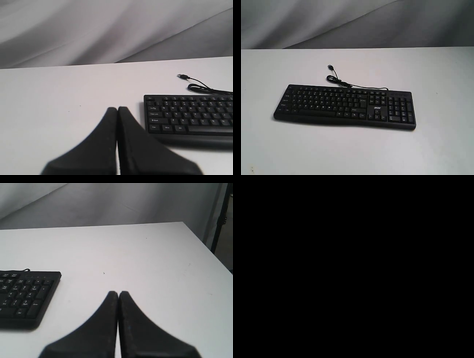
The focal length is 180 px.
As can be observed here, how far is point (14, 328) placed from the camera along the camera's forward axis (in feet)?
1.006

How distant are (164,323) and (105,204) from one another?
690 mm

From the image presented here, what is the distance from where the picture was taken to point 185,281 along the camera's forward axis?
400 mm

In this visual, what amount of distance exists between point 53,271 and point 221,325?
0.370m

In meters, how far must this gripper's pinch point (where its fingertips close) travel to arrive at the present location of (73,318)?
0.230

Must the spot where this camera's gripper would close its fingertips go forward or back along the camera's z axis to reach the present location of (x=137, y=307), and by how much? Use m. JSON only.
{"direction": "back", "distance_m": 0.027}

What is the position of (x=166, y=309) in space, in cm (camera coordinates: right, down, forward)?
(9.4, 8.6, 33.7)

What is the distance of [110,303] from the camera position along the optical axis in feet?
0.314

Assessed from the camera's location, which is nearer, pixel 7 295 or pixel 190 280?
pixel 7 295

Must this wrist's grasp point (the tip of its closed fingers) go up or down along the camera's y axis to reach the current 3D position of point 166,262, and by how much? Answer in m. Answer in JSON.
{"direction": "up", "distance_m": 0.037}

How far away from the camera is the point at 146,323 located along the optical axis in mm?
76

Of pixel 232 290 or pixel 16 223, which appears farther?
pixel 16 223

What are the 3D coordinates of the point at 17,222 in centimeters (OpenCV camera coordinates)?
(-47.3, -19.4, 87.0)

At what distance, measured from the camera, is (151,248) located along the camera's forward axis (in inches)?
20.71

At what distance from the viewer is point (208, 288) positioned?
0.381 metres

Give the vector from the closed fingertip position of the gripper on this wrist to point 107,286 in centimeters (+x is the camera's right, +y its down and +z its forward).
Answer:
(-2.0, 1.8, 27.1)

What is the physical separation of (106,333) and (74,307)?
0.297 meters

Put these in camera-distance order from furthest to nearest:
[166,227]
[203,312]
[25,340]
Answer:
1. [166,227]
2. [203,312]
3. [25,340]

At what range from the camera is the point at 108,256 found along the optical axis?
494 mm

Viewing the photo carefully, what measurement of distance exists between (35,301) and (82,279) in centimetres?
11.3

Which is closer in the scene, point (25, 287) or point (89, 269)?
point (25, 287)

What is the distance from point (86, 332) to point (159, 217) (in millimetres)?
915

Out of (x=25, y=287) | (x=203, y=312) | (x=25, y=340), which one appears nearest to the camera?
(x=25, y=340)

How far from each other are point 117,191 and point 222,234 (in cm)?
57.5

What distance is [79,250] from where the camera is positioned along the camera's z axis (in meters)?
0.526

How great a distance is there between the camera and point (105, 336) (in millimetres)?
64

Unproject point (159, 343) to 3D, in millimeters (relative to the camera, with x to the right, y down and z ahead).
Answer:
(14, 26, 59)
